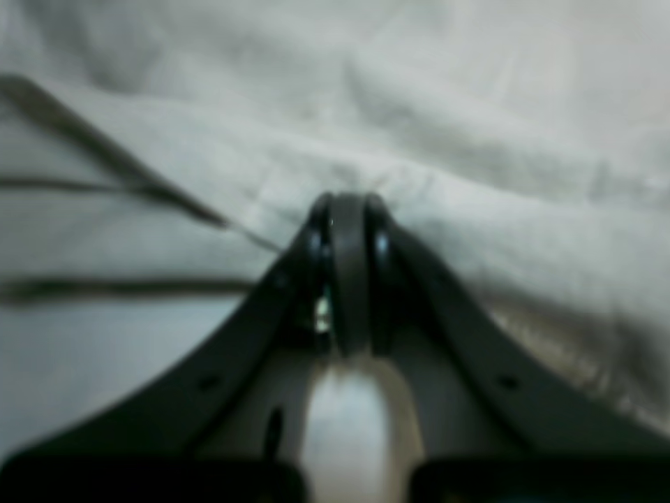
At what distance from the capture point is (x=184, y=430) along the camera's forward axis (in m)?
0.05

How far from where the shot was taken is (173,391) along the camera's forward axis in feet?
0.19

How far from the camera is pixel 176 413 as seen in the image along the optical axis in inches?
2.09

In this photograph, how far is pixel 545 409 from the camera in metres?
0.05
